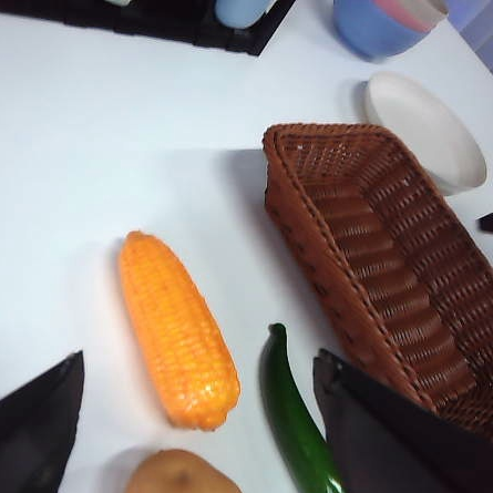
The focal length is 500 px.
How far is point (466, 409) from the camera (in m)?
0.37
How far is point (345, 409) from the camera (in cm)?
10.9
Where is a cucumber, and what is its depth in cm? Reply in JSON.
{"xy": [303, 433], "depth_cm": 31.2}
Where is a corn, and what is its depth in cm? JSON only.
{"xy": [175, 328], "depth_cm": 27.9}
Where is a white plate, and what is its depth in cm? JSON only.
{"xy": [424, 126], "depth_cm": 69.7}
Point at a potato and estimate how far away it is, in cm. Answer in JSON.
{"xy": [186, 492], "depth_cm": 22.8}
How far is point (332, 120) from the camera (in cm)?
60.6
